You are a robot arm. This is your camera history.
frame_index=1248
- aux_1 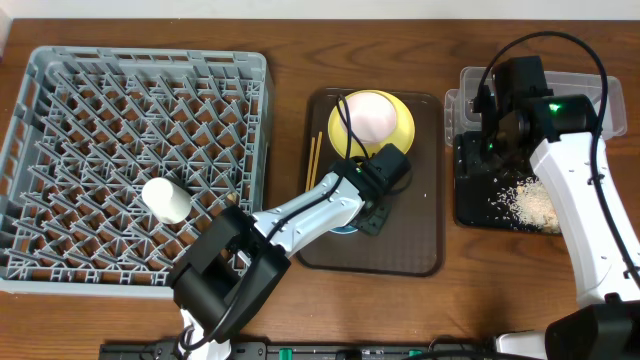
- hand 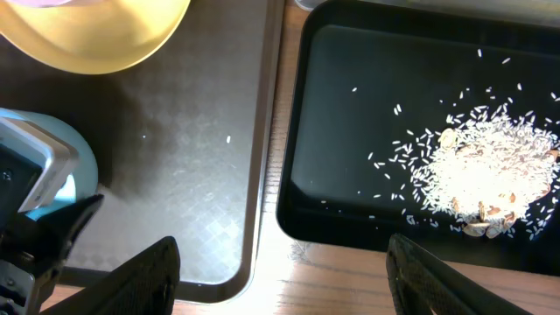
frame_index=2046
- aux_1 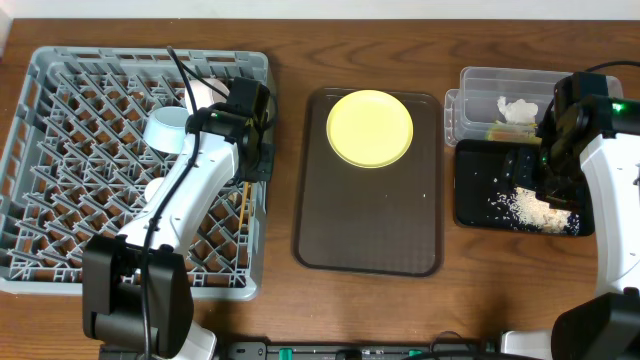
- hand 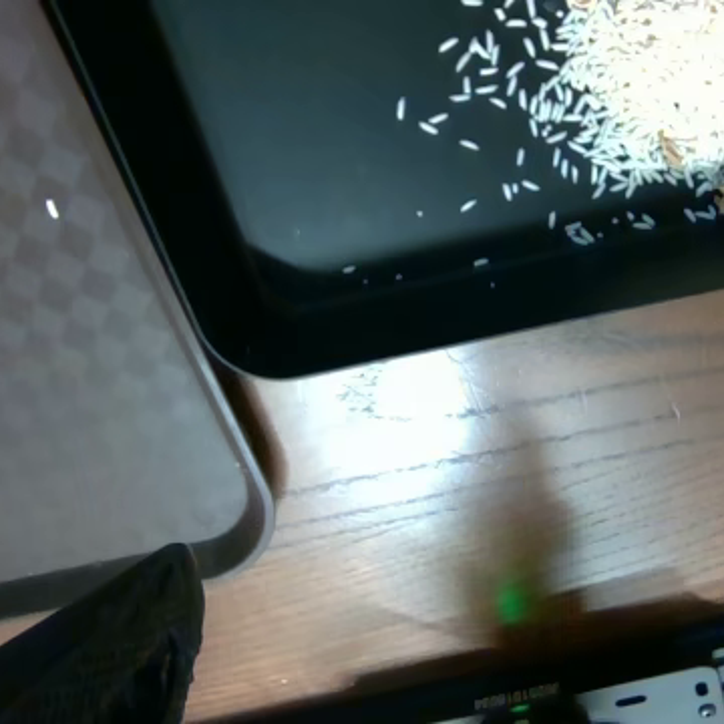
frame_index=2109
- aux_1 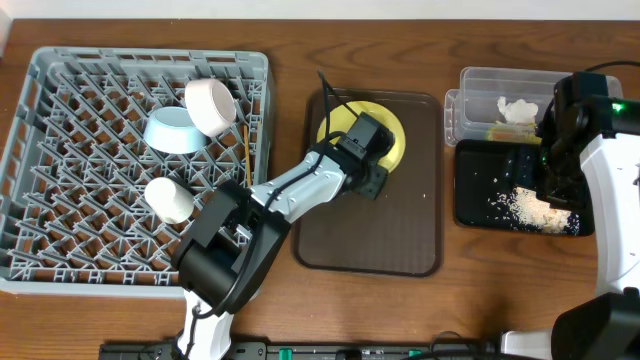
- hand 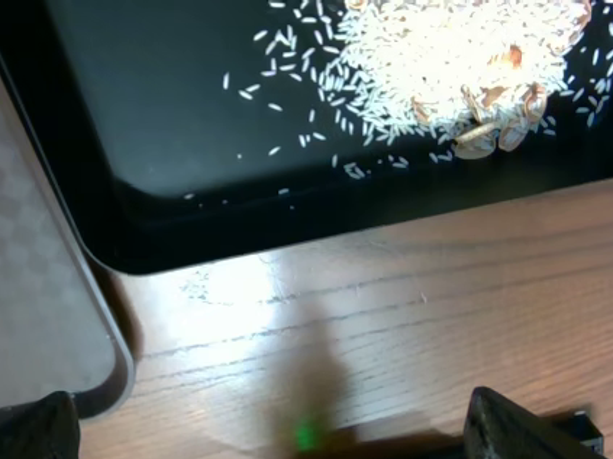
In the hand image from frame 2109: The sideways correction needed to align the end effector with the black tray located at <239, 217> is 0.013 metres to the left.
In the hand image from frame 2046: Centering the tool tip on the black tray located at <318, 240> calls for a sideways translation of 0.051 metres to the left.
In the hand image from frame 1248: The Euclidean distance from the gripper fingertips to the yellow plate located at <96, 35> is 0.251 metres.
